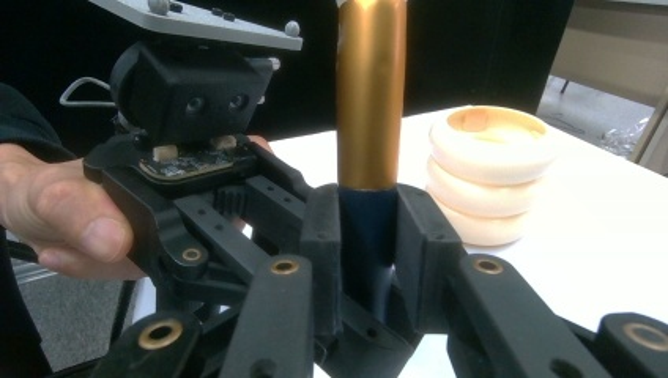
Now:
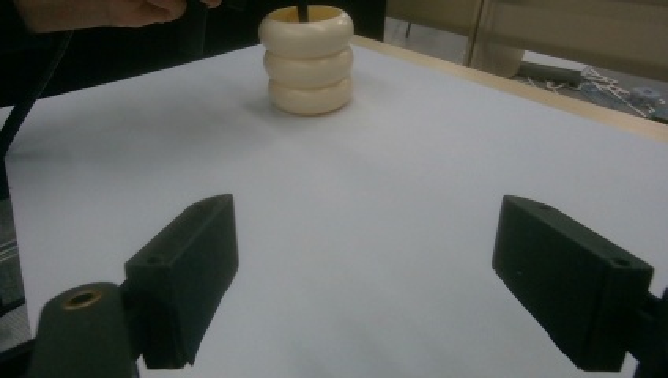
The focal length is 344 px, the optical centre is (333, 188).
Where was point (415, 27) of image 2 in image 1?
[573, 85]
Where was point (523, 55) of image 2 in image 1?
out of view
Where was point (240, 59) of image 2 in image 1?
hidden
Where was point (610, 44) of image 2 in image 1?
out of view
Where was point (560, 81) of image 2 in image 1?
out of view
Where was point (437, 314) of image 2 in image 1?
out of view
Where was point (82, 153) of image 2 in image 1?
hidden
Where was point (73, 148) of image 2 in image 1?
hidden
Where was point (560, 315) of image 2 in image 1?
on the gripper
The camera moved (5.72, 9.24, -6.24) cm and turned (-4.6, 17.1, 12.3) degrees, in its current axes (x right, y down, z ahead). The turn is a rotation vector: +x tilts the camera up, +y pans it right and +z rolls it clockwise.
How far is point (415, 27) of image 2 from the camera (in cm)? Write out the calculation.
In image 1: (573, 85)
Lens distortion: small
Without the rotation = (573, 85) rotated by (4.6, -17.1, -12.3) degrees = (423, 36)
Shift in y = 36 - 27 = 9 px, too small to triangulate
Estimated depth: about 291.0 cm
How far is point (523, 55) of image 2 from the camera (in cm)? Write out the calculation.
In image 1: out of view, so can't triangulate
Estimated depth: about 206.5 cm
